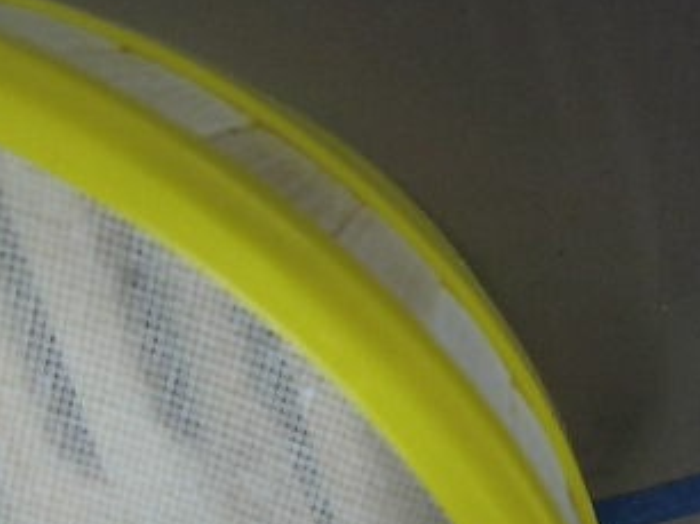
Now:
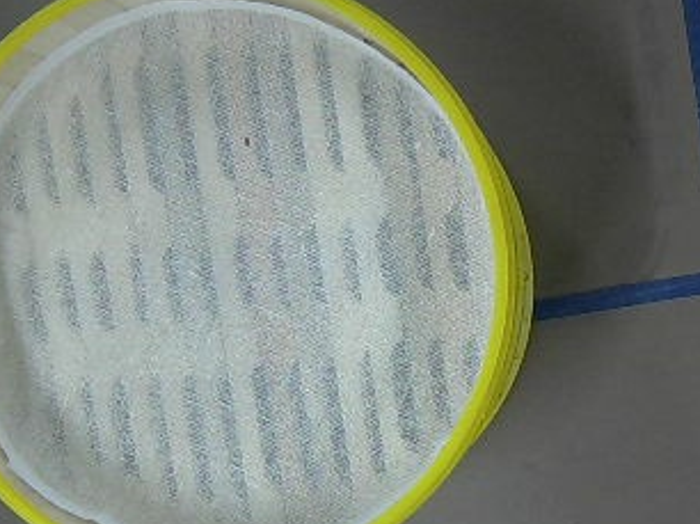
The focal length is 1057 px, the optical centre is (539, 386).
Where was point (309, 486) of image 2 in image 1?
out of view
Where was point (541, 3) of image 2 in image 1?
out of view
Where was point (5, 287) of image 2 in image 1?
out of view
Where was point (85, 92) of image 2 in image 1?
out of view
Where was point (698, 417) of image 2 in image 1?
out of view
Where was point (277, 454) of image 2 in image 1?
out of view
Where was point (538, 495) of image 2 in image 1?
out of view
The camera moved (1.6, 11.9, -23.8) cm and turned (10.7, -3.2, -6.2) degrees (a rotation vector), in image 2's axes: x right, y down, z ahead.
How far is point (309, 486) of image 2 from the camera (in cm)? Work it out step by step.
In image 1: out of view, so can't triangulate
Depth by eye ≈ 41.4 cm
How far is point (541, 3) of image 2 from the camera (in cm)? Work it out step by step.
In image 1: out of view, so can't triangulate
Depth by eye ≈ 47.4 cm
